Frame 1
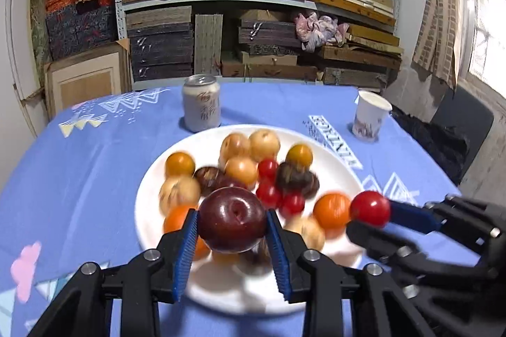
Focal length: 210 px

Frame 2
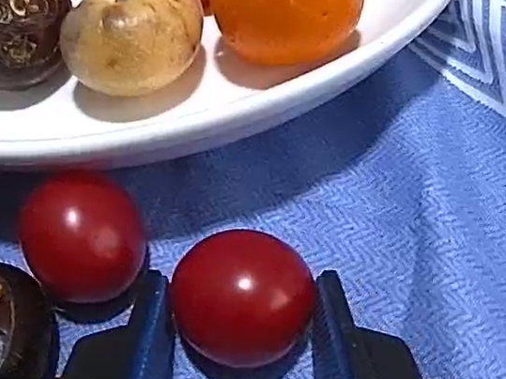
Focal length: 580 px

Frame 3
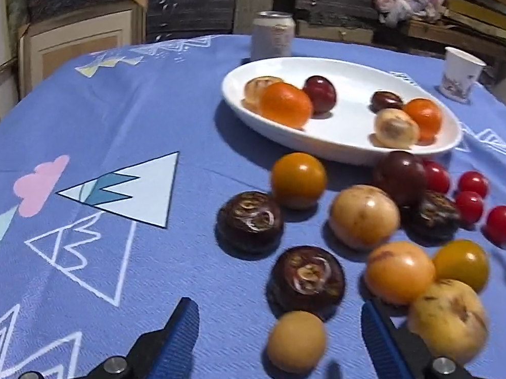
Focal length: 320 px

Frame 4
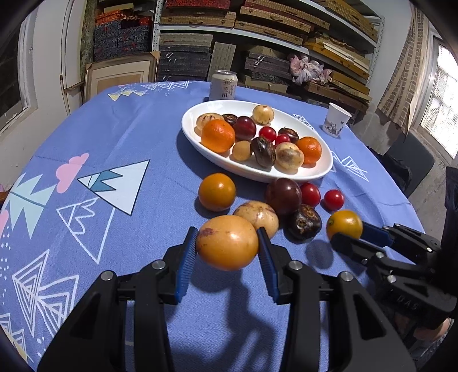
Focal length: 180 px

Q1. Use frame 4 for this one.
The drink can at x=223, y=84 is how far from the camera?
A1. Looking through the camera, the drink can at x=223, y=84 is about 363 mm away.

